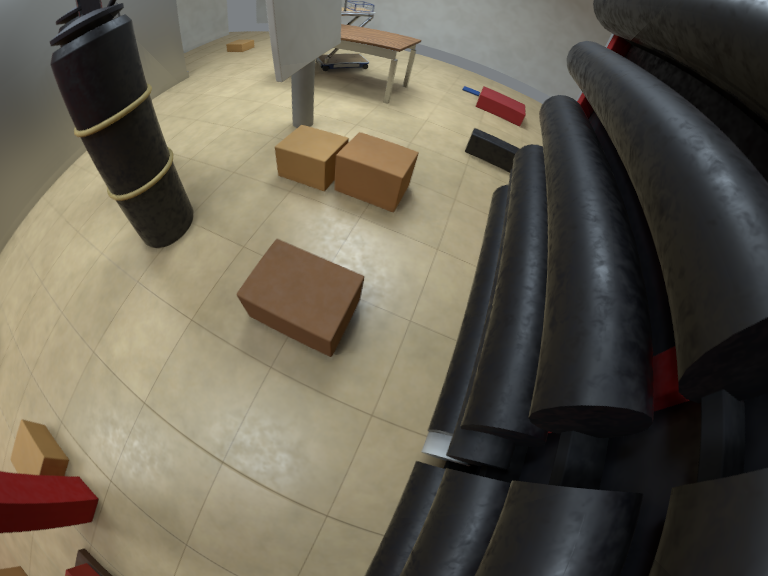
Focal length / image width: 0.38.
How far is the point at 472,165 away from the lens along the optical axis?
2653mm

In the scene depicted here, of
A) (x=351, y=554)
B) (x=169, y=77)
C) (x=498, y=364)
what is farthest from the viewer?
(x=169, y=77)

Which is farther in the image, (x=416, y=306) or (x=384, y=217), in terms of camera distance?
(x=384, y=217)

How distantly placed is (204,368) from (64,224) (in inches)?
95.51

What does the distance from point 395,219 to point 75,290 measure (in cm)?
265.3

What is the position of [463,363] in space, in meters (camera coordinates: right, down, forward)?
(0.354, 0.336, 1.246)

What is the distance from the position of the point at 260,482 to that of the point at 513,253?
161.8cm

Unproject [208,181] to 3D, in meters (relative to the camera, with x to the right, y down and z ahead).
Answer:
(-1.477, -0.897, 2.054)

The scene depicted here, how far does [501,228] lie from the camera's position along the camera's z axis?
1.661 meters

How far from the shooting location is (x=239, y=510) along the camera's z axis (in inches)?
41.80

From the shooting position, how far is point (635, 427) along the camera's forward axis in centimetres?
42.0

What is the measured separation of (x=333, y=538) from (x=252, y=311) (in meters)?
1.274

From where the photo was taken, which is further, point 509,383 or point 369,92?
point 369,92

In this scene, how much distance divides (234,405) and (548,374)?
146.1 centimetres

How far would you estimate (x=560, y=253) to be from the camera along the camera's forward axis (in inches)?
27.08

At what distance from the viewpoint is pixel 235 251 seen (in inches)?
70.04

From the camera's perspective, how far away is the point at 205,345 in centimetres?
145.3

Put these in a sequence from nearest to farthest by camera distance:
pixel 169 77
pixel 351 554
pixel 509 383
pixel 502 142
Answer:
pixel 509 383, pixel 351 554, pixel 502 142, pixel 169 77

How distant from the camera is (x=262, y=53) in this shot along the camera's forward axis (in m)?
3.771

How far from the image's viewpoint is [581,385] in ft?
1.441

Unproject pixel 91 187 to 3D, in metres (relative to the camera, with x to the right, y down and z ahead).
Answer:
(-3.089, -1.061, 1.858)

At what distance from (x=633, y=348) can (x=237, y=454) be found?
5.407ft

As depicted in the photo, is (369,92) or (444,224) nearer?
(444,224)
